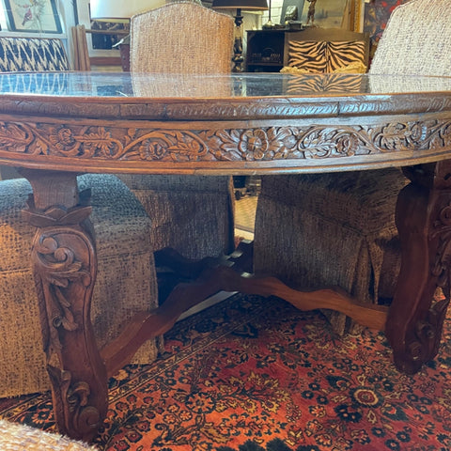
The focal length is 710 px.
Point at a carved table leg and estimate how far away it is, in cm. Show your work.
Location: (68, 302)
Endpoints: (53, 172), (83, 439)
Size in the image = √((83 − 53)² + (439 − 172)²) = 269 px
Actual size ≈ 70.7 cm
Distance = focal length × actual size ÷ size in the image = 710 × 70.7 ÷ 269 = 186.6 cm
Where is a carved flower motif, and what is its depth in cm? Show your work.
Location: (259, 144)
Endpoints: (238, 147), (281, 142)
Size in the image = √((281 − 238)² + (147 − 142)²) = 43 px
Actual size ≈ 10.1 cm
Distance = focal length × actual size ÷ size in the image = 710 × 10.1 ÷ 43 = 166.8 cm
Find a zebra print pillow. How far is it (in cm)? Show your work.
Location: (324, 54)
Endpoints: (288, 56), (365, 53)
Size in the image = √((365 − 288)² + (56 − 53)²) = 77 px
Actual size ≈ 43.2 cm
Distance = focal length × actual size ÷ size in the image = 710 × 43.2 ÷ 77 = 398.3 cm
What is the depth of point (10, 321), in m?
2.174
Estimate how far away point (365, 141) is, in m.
1.699
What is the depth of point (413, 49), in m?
2.704
